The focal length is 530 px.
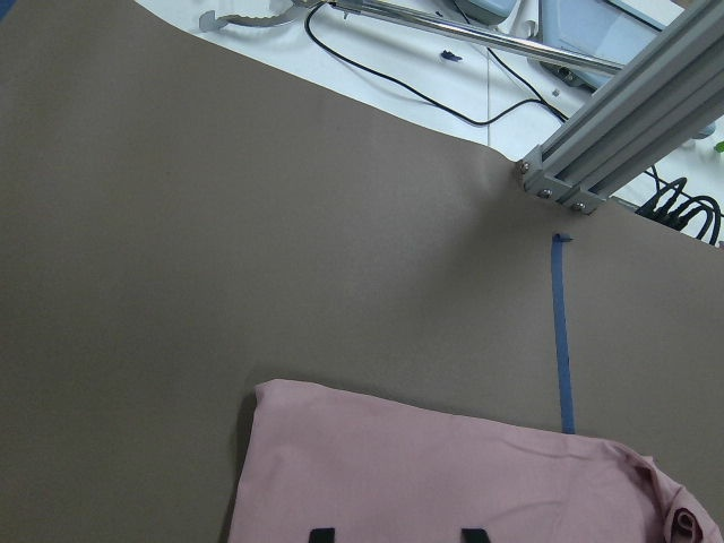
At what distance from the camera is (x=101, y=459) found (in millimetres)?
231

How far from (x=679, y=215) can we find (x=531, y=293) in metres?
0.316

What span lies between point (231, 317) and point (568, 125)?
0.891 ft

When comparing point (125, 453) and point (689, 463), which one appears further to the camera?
point (689, 463)

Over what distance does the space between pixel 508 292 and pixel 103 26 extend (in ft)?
1.037

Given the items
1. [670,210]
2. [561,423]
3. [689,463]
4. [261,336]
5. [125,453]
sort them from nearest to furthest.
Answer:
[125,453]
[261,336]
[561,423]
[689,463]
[670,210]

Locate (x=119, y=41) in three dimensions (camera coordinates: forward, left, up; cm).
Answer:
(33.1, 15.3, 14.7)

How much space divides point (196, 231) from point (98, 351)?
0.082 metres

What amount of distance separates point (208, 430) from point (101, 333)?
0.070m

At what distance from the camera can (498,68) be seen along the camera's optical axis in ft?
2.182

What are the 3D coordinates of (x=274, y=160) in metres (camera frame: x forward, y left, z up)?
(0.337, 0.057, 0.073)

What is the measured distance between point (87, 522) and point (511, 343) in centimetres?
25.5

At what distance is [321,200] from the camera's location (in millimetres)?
338

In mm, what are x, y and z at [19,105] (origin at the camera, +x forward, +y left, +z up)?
(287, 188, 93)

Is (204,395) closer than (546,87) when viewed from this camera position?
Yes

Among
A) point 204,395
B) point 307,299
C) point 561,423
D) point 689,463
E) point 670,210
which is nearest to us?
point 204,395

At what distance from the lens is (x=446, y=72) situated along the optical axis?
622 millimetres

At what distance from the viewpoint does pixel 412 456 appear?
28.5 centimetres

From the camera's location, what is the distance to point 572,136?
367 mm

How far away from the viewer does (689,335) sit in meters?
0.420

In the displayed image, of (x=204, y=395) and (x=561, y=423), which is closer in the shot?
(x=204, y=395)

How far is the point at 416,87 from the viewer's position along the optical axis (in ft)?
1.938

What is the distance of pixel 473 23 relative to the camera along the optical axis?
68.1 centimetres
